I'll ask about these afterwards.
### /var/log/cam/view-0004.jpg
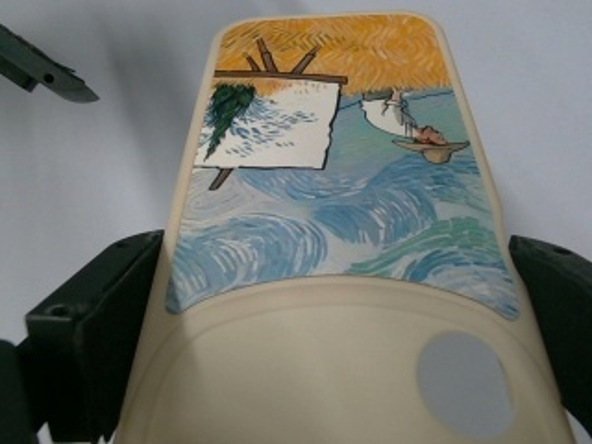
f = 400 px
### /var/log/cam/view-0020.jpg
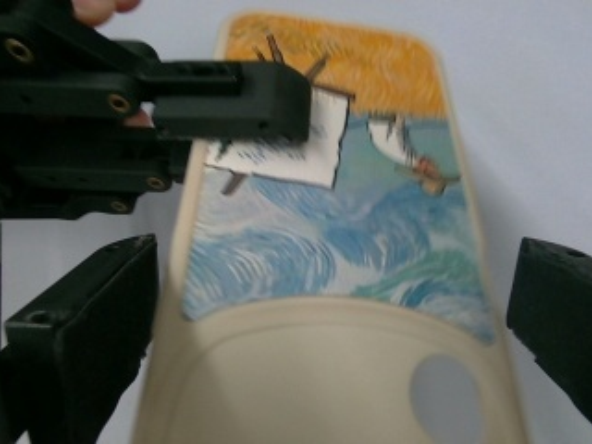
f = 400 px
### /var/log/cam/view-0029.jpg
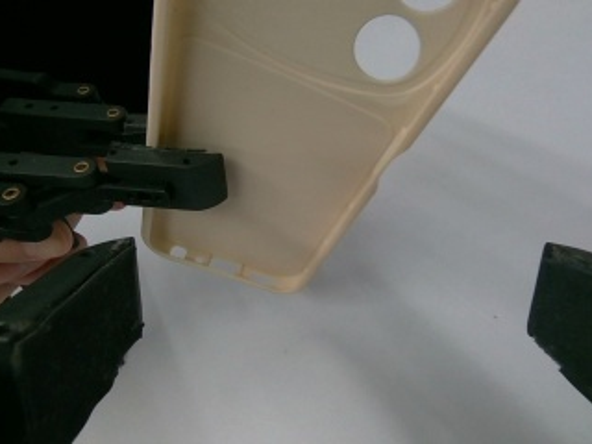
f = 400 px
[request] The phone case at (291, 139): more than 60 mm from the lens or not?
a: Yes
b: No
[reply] a
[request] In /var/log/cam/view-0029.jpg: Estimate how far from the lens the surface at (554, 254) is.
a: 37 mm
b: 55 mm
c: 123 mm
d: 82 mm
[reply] d
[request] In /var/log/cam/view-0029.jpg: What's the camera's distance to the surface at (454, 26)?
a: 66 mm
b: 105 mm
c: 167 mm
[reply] b
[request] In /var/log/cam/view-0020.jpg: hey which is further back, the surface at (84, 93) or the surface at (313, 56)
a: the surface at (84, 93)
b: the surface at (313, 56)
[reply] b
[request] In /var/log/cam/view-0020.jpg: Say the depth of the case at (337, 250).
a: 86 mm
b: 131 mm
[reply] a
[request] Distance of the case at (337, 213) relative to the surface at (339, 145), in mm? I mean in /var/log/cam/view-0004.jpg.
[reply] 18 mm
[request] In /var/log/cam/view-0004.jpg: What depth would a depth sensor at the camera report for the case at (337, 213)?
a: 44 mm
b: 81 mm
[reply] b
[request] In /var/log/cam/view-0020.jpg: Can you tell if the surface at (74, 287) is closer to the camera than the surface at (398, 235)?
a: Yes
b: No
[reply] a
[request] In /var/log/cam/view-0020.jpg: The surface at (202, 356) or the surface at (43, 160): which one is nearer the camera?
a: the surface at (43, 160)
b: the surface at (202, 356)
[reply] b
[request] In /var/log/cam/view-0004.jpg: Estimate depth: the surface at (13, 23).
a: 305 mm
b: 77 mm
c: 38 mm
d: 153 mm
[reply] a
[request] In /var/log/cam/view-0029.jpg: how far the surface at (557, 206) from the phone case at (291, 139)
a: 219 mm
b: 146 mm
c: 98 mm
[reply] b
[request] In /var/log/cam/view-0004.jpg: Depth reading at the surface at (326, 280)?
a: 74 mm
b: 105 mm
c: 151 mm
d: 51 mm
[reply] a
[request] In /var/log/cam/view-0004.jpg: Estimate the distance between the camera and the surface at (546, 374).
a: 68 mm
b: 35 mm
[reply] a
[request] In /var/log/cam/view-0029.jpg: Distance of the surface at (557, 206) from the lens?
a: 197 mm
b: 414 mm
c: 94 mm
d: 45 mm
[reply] a
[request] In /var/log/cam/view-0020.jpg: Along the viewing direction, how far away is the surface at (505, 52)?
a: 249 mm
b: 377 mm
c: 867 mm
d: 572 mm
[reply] a
